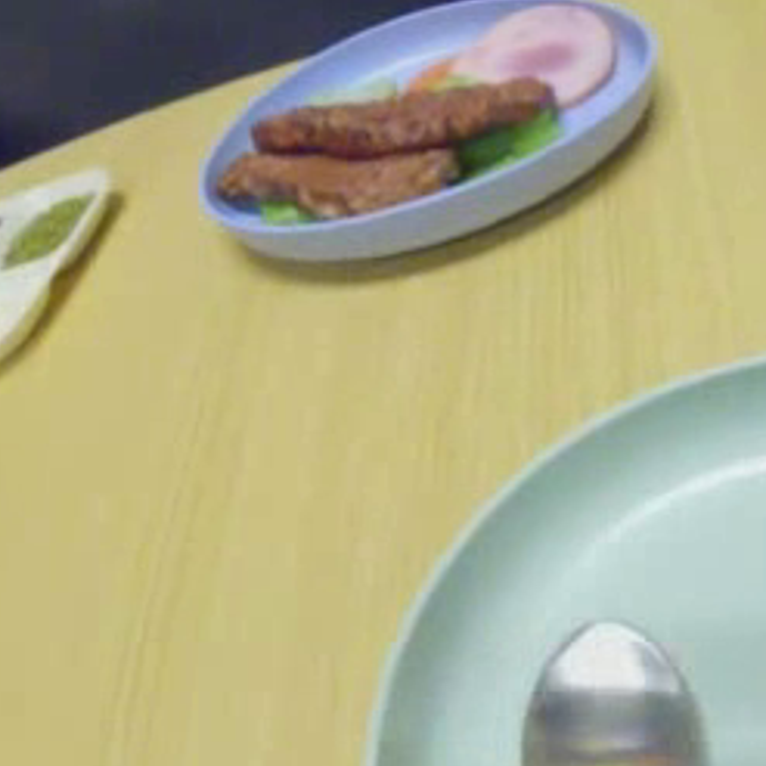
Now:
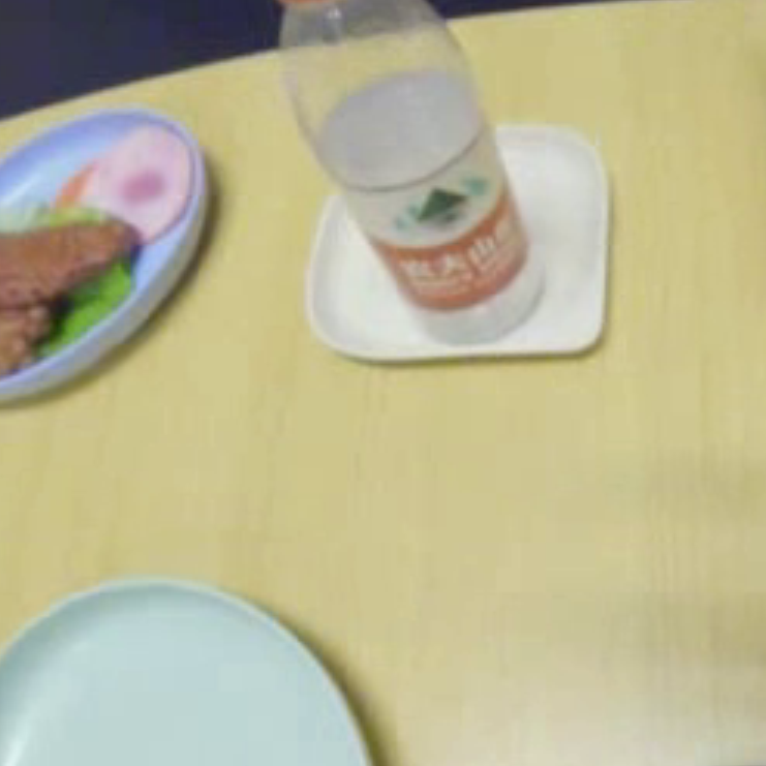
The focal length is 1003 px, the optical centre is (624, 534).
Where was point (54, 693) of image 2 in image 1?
[595, 585]
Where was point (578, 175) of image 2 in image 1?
out of view
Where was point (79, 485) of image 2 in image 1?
[553, 327]
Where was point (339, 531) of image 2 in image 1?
out of view
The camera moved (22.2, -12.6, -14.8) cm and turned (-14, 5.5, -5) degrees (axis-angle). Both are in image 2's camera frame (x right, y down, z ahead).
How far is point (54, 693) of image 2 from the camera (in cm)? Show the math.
Same point in image 1: (595, 585)
Lens distortion: too large to triangulate
Estimated depth: about 38.4 cm
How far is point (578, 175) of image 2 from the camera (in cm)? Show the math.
Same point in image 1: out of view, so can't triangulate
Estimated depth: about 46.5 cm
